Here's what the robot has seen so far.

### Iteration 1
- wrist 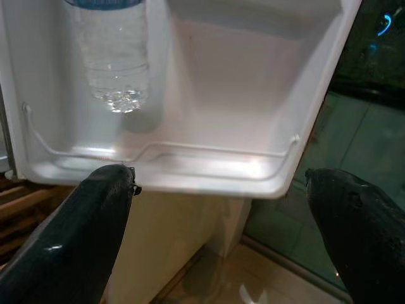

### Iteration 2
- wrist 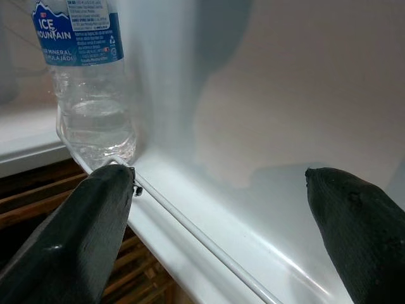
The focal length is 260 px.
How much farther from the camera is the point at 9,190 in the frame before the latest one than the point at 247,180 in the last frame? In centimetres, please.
12.5 cm
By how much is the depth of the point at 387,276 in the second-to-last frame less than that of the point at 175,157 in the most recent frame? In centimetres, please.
19.0 cm
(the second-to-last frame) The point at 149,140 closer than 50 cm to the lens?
yes
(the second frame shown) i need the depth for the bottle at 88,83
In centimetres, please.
~20.8 cm
